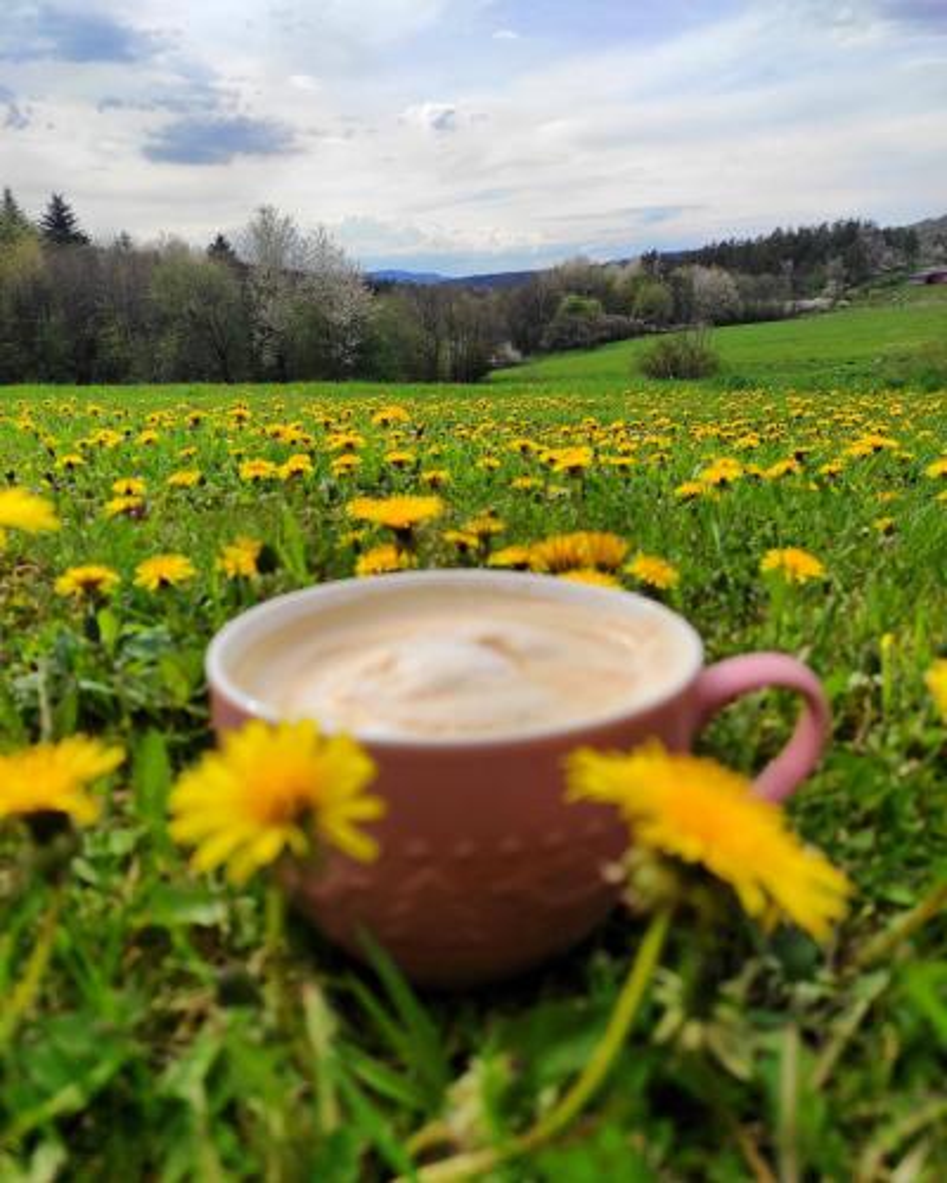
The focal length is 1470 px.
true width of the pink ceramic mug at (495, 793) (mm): 103
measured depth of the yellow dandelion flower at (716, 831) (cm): 23.6
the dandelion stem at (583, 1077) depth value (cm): 24.9
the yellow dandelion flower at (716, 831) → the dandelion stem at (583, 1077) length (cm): 5.0
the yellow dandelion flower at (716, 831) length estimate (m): 0.050
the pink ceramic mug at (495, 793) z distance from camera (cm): 26.1
